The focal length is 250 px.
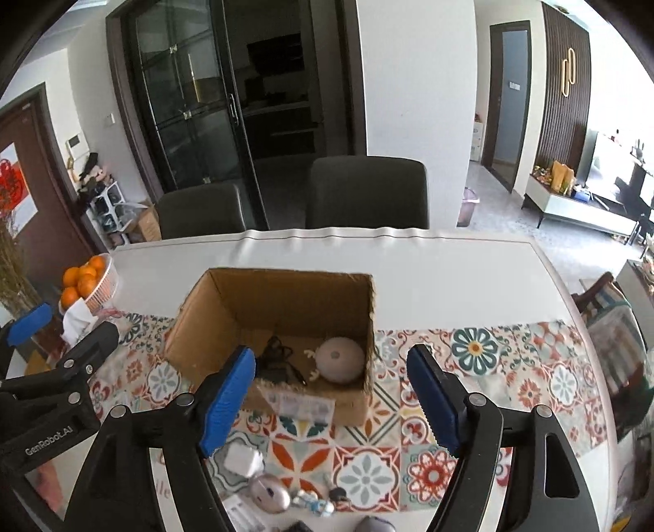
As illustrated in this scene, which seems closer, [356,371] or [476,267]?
[356,371]

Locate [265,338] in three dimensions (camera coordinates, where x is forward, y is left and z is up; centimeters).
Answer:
(40.1, 10.2, -11.9)

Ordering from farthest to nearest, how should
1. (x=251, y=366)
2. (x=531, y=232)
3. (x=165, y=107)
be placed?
(x=531, y=232)
(x=165, y=107)
(x=251, y=366)

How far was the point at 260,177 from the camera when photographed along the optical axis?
284.2 centimetres

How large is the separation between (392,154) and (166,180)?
158.2 cm

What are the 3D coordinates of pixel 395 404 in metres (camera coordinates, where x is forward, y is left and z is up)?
(0.312, -0.098, -0.195)

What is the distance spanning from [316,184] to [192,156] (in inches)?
49.10

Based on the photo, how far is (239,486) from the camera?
23.3 centimetres

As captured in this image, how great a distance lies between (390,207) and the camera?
0.738 m

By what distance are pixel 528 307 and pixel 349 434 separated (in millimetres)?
425

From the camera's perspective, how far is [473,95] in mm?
937

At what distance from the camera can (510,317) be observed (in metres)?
0.387

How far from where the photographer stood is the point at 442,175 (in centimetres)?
130.3

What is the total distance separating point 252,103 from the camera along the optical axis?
273.7cm

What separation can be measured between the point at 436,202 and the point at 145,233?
206.5 cm

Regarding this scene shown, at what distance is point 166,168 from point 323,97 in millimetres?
1195

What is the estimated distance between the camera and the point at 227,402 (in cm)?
8.2

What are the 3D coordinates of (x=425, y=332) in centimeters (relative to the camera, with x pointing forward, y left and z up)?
(39.4, -16.6, -11.0)

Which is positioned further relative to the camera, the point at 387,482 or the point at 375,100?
the point at 375,100

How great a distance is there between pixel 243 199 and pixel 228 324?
1.464 meters

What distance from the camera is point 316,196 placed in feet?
2.533

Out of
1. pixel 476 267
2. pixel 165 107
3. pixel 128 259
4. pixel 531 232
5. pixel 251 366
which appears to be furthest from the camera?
pixel 531 232

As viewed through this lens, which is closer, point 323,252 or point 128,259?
point 323,252
